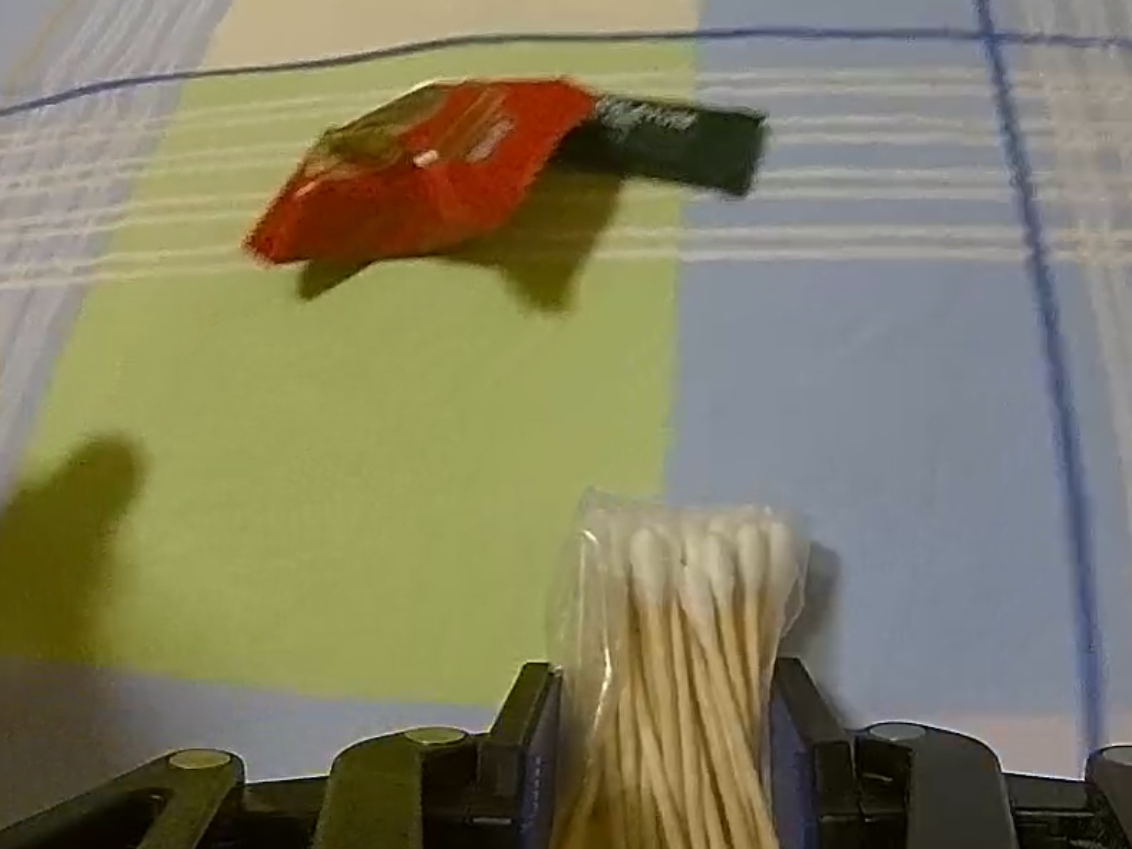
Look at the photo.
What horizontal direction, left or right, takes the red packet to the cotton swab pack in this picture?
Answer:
right
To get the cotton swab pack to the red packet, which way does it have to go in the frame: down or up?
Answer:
up
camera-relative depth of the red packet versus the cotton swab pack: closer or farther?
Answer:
farther
